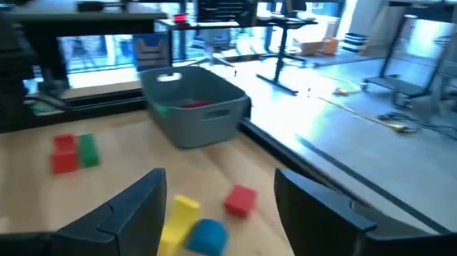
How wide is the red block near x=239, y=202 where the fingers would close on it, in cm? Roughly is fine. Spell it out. three centimetres
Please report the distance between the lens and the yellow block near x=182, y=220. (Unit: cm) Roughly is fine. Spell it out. twenty-nine centimetres
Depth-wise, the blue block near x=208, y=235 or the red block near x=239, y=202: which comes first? the blue block
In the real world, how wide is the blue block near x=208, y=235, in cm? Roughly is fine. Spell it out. four centimetres
